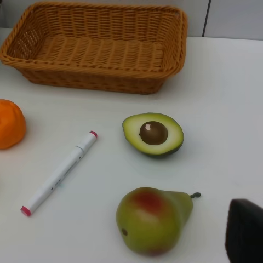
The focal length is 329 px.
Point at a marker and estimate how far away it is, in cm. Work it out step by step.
Position in the image: (59, 171)
Endpoints: (24, 214), (95, 133)
Size in the image = sqrt((95 - 24)**2 + (214 - 133)**2) = 108 px
Physical size ~ 14.9 cm
Distance from the camera = focal length * physical size / size in the image = 329 * 14.9 / 108 = 45.4 cm
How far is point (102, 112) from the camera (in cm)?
52.1
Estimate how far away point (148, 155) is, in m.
0.457
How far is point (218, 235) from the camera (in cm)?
37.5
